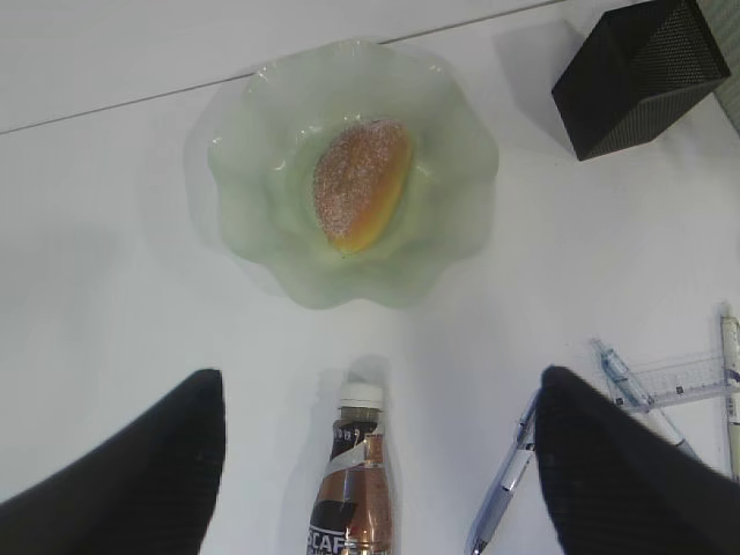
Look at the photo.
Give me the fingertip distance to the coffee bottle at (353, 515). Use inches.
Answer: Distance from the fingertips to the coffee bottle at (353, 515): 11.3 inches.
The bread at (361, 172) within 7 inches of the fingers' ends? Return a boolean.
Answer: False
